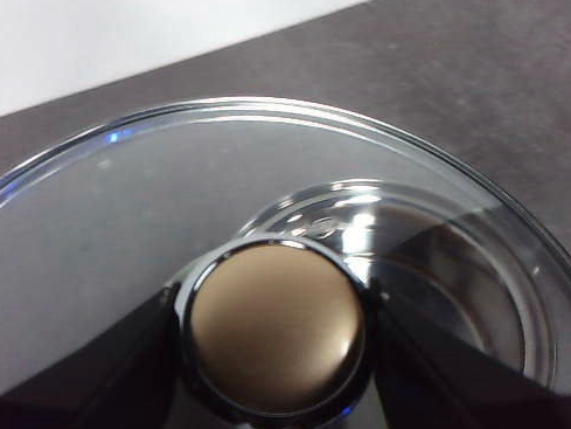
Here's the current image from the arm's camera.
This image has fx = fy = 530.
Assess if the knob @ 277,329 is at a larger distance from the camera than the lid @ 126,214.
No.

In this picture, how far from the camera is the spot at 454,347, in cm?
9.6 cm.

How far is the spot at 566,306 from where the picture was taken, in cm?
17.2 cm.

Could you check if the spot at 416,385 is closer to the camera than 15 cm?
Yes.

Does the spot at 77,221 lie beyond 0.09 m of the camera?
Yes.

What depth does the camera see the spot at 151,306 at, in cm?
11.5 cm.

